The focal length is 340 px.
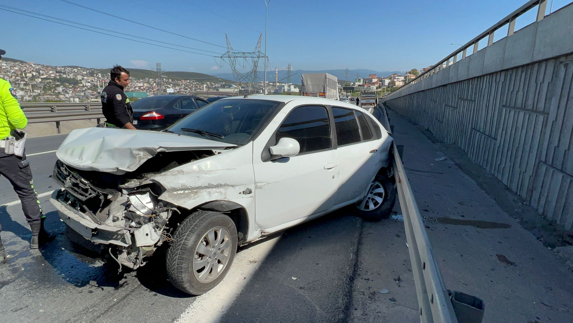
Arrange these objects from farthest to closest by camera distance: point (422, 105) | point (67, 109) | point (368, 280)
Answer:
point (67, 109)
point (422, 105)
point (368, 280)

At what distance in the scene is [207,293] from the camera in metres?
3.18

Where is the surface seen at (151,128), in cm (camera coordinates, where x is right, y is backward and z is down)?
(-375, -951, -92)

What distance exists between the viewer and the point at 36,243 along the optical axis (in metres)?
3.87

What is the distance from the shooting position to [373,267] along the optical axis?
12.4 feet

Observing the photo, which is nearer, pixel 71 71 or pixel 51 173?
pixel 51 173

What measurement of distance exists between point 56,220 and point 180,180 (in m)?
2.98

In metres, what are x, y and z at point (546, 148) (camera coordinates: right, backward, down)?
(4.04, -5.34, -0.21)

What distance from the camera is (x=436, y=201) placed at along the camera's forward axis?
243 inches

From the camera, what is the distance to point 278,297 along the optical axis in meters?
3.15

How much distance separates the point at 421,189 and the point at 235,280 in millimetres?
4799

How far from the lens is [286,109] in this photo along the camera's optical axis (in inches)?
152

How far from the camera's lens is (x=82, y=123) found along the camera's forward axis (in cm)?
1777

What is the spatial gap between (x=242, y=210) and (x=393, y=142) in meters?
3.39

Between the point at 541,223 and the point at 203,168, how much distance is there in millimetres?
4943

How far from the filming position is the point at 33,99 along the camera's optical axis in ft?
79.2

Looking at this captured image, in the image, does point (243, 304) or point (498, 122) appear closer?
point (243, 304)

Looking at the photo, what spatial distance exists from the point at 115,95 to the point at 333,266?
4310 millimetres

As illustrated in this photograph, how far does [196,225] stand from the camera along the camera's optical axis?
290 centimetres

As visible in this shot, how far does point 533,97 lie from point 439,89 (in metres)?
10.7

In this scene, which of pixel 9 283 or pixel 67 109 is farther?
pixel 67 109

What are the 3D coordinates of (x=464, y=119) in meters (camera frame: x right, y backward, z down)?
(5.59, -10.77, -1.31)

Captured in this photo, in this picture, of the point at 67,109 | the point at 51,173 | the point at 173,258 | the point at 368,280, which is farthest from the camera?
the point at 67,109
